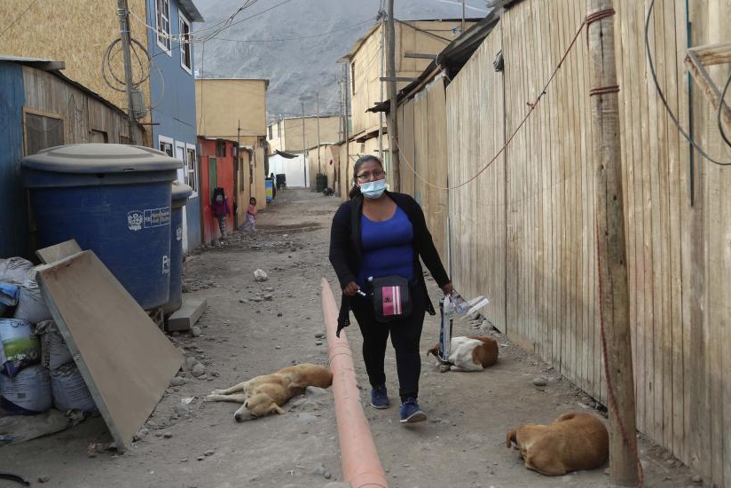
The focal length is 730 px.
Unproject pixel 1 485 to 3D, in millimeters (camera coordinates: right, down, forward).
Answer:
(-2189, 1453, 4374)

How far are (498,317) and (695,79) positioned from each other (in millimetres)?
4738

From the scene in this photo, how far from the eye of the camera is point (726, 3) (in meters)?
3.28

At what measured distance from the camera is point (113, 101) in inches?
574

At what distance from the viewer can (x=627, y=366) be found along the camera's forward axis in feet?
12.2

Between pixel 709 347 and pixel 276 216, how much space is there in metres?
26.4

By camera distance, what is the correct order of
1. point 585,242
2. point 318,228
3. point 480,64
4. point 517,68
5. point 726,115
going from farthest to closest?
point 318,228 > point 480,64 > point 517,68 > point 585,242 > point 726,115

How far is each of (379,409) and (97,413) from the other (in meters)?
2.11

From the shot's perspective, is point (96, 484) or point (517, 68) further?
point (517, 68)

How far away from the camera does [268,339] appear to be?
823 cm

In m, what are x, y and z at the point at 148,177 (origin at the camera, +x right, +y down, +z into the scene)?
(-2.08, -0.64, 6.99)

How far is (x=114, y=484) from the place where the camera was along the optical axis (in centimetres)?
439

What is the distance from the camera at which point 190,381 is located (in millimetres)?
6518

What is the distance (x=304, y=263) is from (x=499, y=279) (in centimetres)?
731

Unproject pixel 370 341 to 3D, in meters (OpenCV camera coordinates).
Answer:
(0.03, 0.70, 5.24)

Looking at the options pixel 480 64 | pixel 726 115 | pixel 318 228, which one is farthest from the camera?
pixel 318 228

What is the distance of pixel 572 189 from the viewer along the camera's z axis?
17.9 feet

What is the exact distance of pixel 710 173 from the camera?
3506mm

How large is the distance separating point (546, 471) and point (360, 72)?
28.9 meters

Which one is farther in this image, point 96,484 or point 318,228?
point 318,228

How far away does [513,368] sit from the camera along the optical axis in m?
6.40

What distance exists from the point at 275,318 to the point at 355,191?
4.01 meters

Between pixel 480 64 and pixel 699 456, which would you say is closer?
pixel 699 456
